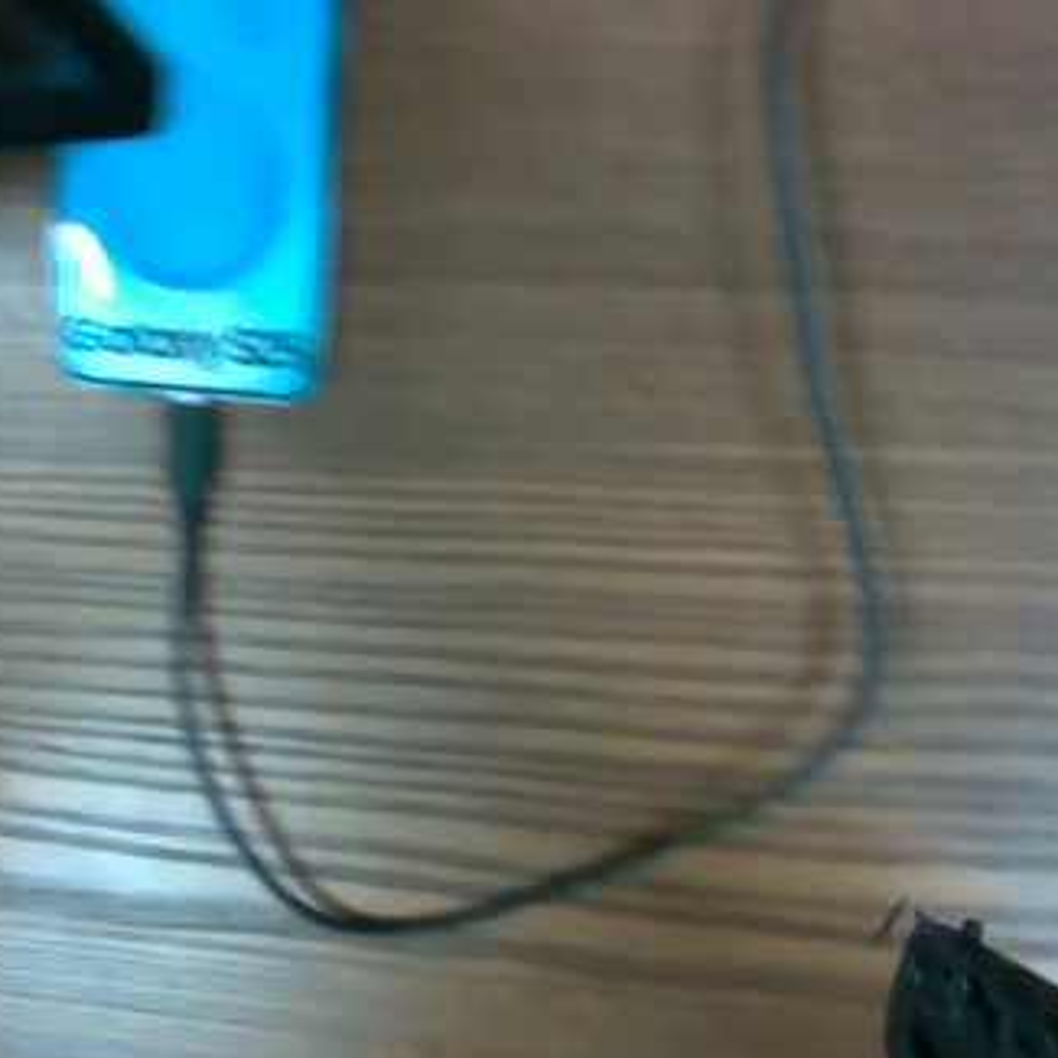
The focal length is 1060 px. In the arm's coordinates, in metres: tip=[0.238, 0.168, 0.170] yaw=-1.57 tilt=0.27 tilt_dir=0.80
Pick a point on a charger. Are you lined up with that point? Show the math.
Charger: pixel (193, 489)
Spot straight below the gripper: (529, 557)
Offset right in the image ≈ -0.090 m
Offset up in the image ≈ 0.014 m
Image right, in the arm's axes = (cos(yaw), sin(yaw)) = (cos(-1.57), sin(-1.57)) = (0.001, -1.000)
Image up, in the arm's axes = (-sin(yaw), cos(yaw)) = (1.000, 0.001)
Move = offset right * image right + offset up * image up = -0.090 * (0.001, -1.000) + 0.014 * (1.000, 0.001) = (0.014, 0.090) m
Goal = tip + move = (0.238, 0.168) + (0.014, 0.090) = (0.252, 0.258) m
Distance to move = sqrt(0.014^2 + 0.090^2) = 0.091 m
Lined up (within 0.02 m)? 0.091 >= 0.02, so no
